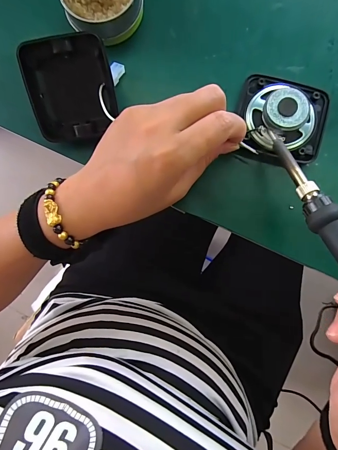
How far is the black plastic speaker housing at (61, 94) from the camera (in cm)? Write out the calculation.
Edge pixels: (56, 36), (82, 141)
Actual size ≈ 8.6 cm
Apparent size = √((82 - 56)² + (141 - 36)²) = 108 px
Focal length ≈ 290 px
Distance = focal length × actual size / apparent size = 290 × 8.6 / 108 = 23.1 cm
